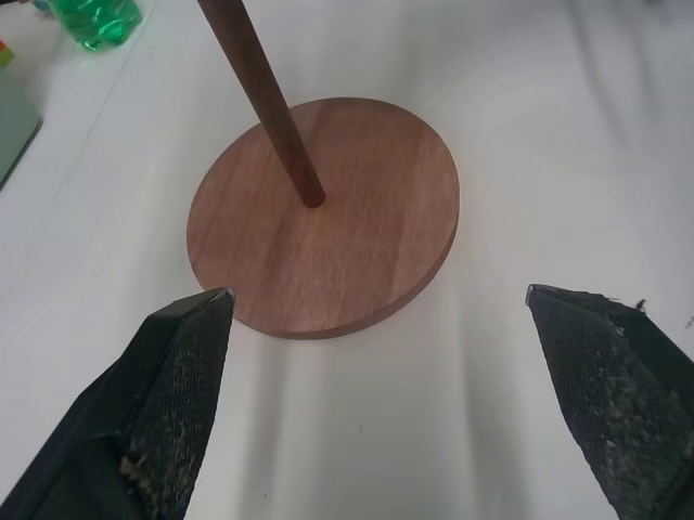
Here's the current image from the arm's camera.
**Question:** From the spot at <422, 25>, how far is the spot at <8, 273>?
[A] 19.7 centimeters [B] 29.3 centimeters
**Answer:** [B]

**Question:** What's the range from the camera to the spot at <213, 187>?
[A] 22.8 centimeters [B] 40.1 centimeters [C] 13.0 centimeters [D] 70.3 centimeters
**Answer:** [A]

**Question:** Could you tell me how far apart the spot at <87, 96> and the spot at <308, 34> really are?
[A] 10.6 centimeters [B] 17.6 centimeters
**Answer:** [B]

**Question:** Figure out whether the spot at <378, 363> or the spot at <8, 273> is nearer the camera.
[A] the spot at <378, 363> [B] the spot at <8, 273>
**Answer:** [A]

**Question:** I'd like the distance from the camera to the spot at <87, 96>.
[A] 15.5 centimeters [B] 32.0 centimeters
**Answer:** [B]

